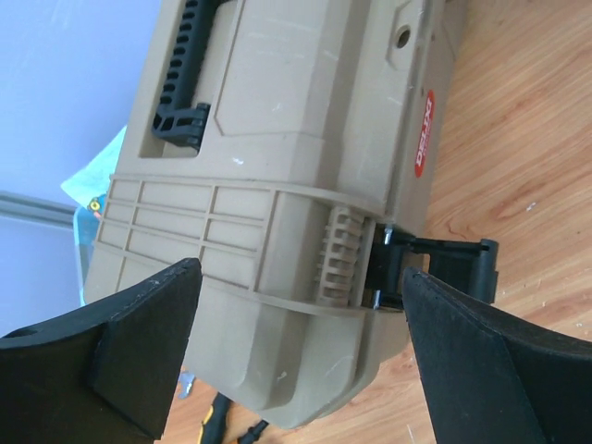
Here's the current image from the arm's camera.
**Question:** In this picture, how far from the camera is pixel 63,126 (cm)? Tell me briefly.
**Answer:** From where the picture was taken, pixel 63,126 is about 52.8 centimeters away.

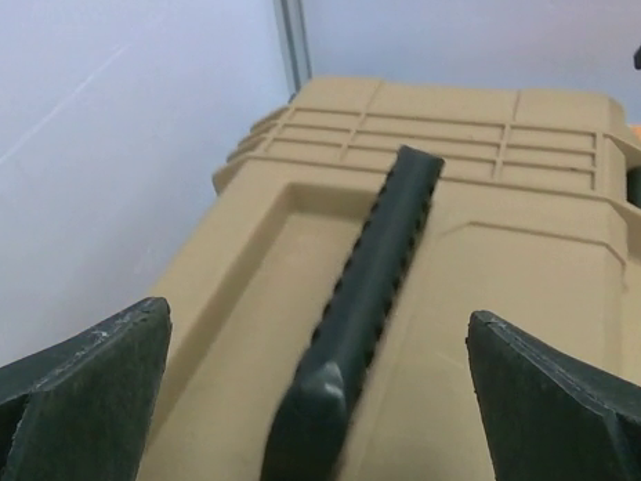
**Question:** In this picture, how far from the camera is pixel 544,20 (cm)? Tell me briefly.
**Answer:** From where the picture was taken, pixel 544,20 is about 64.0 centimeters away.

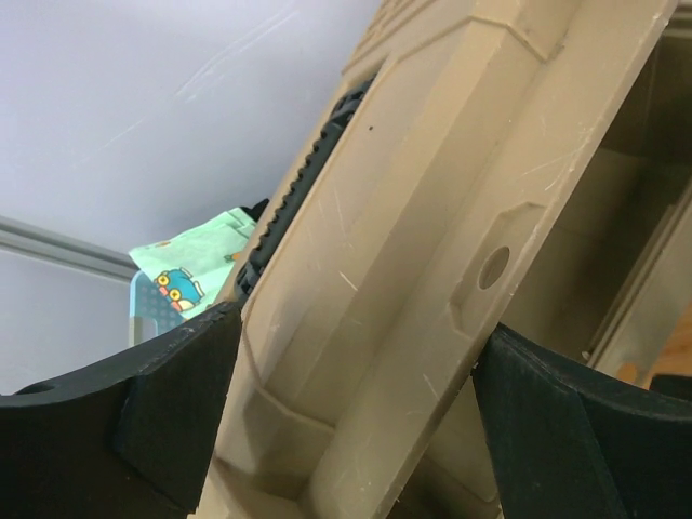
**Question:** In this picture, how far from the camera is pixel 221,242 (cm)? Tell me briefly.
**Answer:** From where the picture was taken, pixel 221,242 is about 52.1 centimeters away.

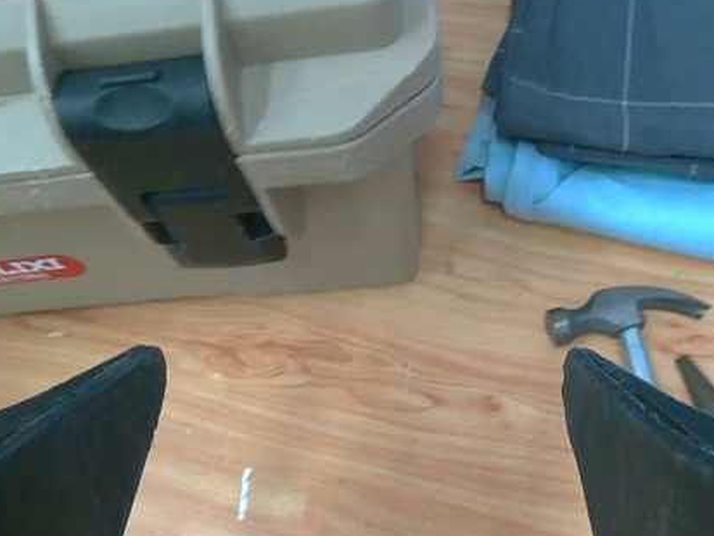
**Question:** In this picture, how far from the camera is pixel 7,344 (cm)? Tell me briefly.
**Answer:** From where the picture was taken, pixel 7,344 is about 41.0 centimeters away.

